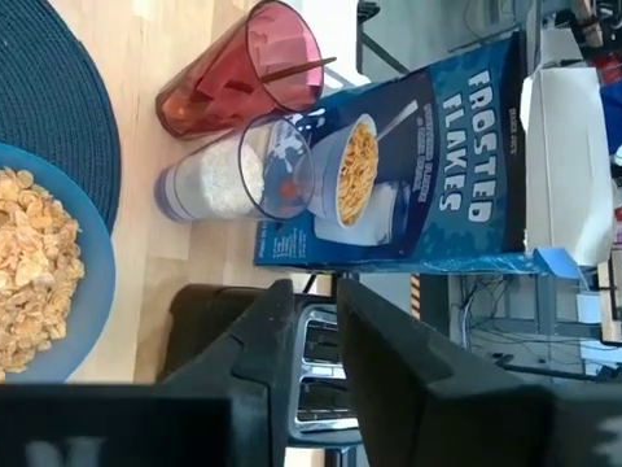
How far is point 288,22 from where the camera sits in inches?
13.78

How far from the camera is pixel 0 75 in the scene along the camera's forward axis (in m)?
0.312

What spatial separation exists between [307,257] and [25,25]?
0.334 metres

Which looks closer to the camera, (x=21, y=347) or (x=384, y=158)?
(x=21, y=347)

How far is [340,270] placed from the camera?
450mm

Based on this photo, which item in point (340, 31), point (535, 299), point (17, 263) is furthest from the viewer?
point (535, 299)

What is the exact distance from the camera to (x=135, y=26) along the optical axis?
0.411 meters

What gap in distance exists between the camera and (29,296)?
0.892 feet

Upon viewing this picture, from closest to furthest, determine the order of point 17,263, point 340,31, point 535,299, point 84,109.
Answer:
point 17,263 < point 84,109 < point 340,31 < point 535,299

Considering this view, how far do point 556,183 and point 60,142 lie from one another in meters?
0.419

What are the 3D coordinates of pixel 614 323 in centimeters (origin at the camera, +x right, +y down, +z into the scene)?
(209.9, 62.5, 310.6)

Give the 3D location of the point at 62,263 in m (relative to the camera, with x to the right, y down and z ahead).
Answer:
(-0.189, 0.023, 0.302)

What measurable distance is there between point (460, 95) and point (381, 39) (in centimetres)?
211.7

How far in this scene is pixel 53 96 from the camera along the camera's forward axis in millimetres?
342

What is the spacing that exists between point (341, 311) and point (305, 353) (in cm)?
24.2

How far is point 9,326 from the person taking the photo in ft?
0.894

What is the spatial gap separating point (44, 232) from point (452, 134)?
13.62 inches

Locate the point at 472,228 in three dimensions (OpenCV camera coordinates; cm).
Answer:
(12.7, -0.4, 34.7)

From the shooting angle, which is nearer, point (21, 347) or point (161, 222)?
point (21, 347)

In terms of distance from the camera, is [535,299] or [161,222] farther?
[535,299]

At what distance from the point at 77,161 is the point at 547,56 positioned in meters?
0.407

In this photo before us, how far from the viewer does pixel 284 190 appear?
35.6 cm

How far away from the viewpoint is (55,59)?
345mm
